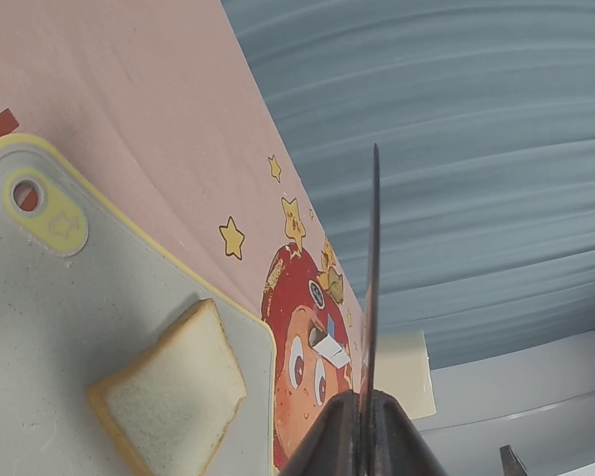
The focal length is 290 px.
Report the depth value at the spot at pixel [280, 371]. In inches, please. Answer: 11.2 inches.
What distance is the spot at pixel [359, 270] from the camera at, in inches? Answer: 55.3 inches.
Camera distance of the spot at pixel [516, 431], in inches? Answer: 68.8 inches.
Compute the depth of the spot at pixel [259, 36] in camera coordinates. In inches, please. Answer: 28.0 inches.
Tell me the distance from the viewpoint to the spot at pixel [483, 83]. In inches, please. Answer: 28.1 inches.
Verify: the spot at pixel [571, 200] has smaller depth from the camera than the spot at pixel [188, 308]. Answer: No.
